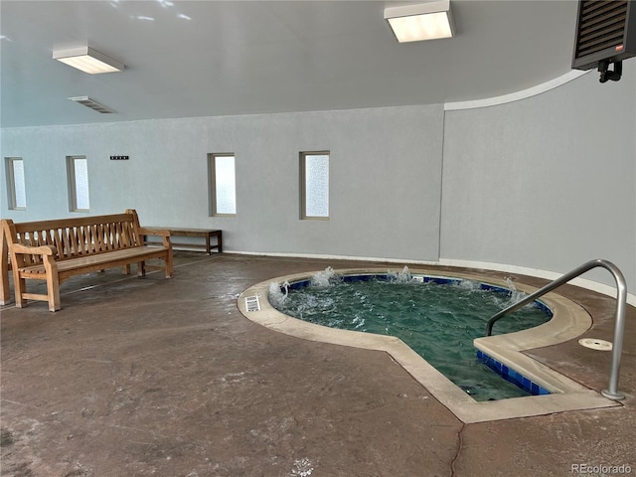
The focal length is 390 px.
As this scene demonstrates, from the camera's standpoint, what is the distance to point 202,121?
25.2ft

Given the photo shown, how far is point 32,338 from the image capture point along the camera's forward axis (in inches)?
122

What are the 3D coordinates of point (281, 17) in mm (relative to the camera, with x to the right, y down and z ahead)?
(-396, -2416, 4242)

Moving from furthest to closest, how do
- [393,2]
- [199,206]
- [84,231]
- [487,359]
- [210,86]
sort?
[199,206] → [210,86] → [84,231] → [393,2] → [487,359]

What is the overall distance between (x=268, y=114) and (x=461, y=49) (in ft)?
12.1

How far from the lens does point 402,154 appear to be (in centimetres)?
655

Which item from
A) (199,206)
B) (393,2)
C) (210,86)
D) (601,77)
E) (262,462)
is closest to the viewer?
(262,462)

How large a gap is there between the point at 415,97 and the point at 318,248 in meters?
3.05

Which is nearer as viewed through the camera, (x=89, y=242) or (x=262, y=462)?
(x=262, y=462)

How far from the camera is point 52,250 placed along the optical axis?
12.3ft

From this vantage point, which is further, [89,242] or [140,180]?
[140,180]

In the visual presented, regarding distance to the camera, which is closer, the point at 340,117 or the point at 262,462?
the point at 262,462

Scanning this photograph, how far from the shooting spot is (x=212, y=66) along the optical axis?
18.2 feet

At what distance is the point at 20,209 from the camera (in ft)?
31.7

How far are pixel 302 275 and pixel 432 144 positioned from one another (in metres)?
3.11

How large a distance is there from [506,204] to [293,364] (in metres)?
4.75

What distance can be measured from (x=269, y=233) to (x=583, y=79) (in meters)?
5.29

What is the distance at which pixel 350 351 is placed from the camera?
9.11 feet

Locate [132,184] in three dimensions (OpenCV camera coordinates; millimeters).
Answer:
(-4006, -1171, 8391)

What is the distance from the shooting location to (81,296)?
4398 millimetres

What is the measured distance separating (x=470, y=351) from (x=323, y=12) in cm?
363

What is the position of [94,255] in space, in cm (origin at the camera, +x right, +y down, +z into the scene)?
(-266, 21, 464)

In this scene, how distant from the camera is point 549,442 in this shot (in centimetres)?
172
